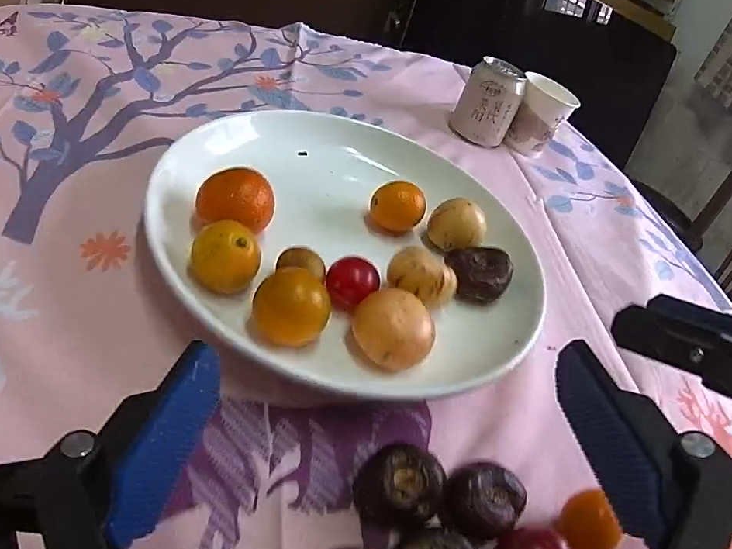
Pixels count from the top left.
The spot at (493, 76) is 7 cm above the table.
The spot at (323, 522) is 0 cm above the table.
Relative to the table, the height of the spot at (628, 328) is 11 cm.
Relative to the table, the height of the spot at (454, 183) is 2 cm.
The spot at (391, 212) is 2 cm above the table.
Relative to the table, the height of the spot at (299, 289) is 4 cm.
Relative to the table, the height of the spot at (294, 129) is 2 cm.
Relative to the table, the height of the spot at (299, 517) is 0 cm.
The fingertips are 10 cm off the table.
